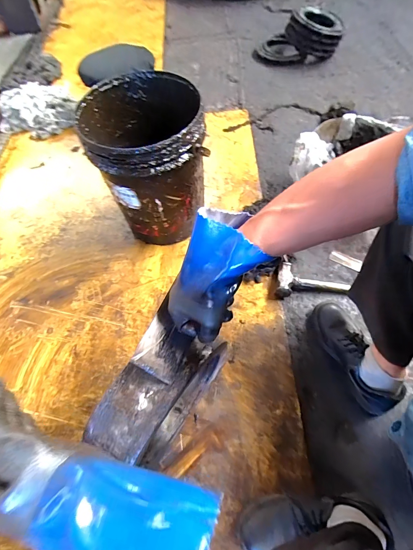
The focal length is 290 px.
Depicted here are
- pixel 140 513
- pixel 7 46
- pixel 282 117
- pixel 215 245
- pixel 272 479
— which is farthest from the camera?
pixel 7 46

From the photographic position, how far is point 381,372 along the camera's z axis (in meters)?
0.61

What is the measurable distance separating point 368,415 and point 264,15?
6.526 feet

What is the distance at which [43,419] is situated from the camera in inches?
27.93

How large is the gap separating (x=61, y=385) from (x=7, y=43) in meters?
1.84

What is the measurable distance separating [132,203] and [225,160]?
494mm

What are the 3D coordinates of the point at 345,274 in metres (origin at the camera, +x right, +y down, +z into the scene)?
(0.402, -0.001, 0.848)

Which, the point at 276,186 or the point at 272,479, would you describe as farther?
the point at 276,186

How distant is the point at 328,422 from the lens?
0.68 metres

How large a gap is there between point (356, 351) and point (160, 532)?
600mm

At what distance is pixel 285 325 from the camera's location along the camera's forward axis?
2.585ft

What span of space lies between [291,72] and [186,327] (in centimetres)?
147.3

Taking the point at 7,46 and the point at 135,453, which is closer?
the point at 135,453

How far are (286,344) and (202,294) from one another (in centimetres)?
47.2

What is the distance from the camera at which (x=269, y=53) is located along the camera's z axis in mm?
1402

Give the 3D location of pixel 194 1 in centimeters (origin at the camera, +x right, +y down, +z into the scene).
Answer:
(-7.2, -165.2, 173.5)

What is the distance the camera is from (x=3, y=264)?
926mm

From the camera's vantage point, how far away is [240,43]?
1.49 metres

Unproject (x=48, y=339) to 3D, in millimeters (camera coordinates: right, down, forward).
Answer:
(-437, 177, 801)

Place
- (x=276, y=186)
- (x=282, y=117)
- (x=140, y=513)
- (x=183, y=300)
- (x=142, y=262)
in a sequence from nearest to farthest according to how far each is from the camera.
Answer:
(x=140, y=513)
(x=183, y=300)
(x=142, y=262)
(x=276, y=186)
(x=282, y=117)

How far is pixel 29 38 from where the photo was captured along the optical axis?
155.1cm

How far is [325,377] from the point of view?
0.72 meters

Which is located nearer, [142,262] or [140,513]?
[140,513]
